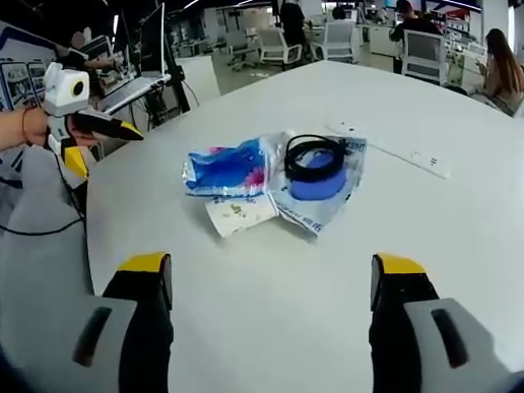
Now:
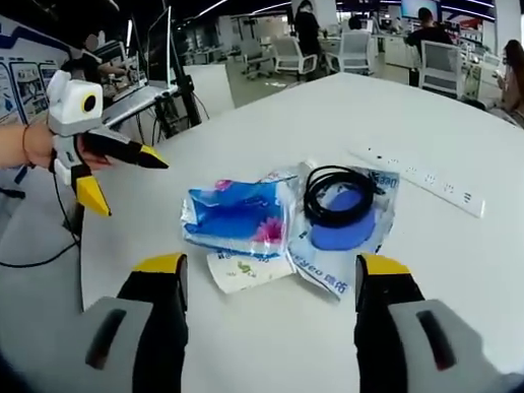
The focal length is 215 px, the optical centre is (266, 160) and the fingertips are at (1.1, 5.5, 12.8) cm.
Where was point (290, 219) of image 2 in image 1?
[271, 167]
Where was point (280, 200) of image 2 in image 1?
[262, 151]
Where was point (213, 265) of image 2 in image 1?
[211, 210]
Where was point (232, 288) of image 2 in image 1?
[226, 231]
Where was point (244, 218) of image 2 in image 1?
[235, 171]
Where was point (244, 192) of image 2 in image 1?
[234, 149]
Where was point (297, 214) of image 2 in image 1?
[278, 170]
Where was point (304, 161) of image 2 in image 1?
[284, 131]
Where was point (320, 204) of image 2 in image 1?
[298, 165]
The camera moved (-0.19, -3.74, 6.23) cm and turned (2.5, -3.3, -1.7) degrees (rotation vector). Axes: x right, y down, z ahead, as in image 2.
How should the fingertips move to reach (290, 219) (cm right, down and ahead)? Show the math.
Match in image 1: (271, 167)
Lens distortion: small
Corrected for the turn = (271, 167) rotated by (-2.5, 3.3, 1.7) degrees = (283, 177)
Parallax in y = 177 − 219 = -42 px
Pixels from centre = 177 − 160 = 17 px
Depth = (focal length × move down − pixels from centre × move ahead) / parallax = (215 × (-3.74) − 17 × 6.23) / (-42) = (-804.1 − 105.91) / (-42) = -910.01 / (-42) = 21.7 cm
Right of the camera ≈ 2.5 cm
Down from the camera ≈ 6.1 cm
Offset = (right, down, depth) − fingertips = (2.5, 6.1, 21.7) − (1.1, 5.5, 12.8) = (1.4, 0.6, 8.9) cm
Between the fingers? no
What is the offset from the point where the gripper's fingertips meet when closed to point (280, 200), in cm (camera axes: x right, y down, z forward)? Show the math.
Match in image 1: (262, 151)
Lens distortion: small
Corrected for the turn = (262, 151) rotated by (-2.5, 3.3, 1.7) degrees = (275, 160)
Parallax in y = 160 − 200 = -40 px
Pixels from centre = 160 − 160 = 0 px
Depth = (focal length × move down − pixels from centre × move ahead) / parallax = (215 × (-3.74) − 0 × 6.23) / (-40) = (-804.1 − 0) / (-40) = -804.1 / (-40) = 20.1 cm
Right of the camera = (x − centre x) × depth / focal length = (280 − 266) × 20.1 / 215 = 1.3 cm
Down from the camera = (y − centre y) × depth / focal length = (200 − 160) × 20.1 / 215 = 3.7 cm
Offset = (right, down, depth) − fingertips = (1.3, 3.7, 20.1) − (1.1, 5.5, 12.8) = (0.2, -1.8, 7.3) cm
Between the fingers? no
